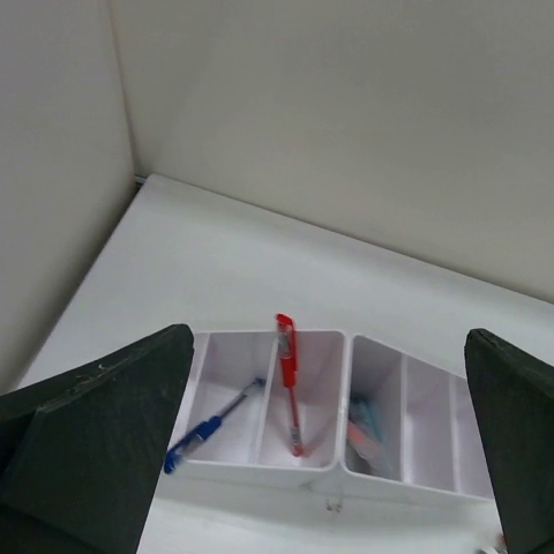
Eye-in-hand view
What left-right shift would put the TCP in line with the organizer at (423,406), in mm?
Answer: 78 mm to the right
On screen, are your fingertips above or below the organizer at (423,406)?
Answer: above
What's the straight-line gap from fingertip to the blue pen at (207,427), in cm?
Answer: ~20.6 cm
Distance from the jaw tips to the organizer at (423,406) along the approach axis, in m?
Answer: ~0.093 m
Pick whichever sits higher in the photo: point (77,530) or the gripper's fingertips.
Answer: the gripper's fingertips
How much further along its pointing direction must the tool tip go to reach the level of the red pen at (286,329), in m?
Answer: ~0.095 m
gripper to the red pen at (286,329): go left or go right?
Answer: left
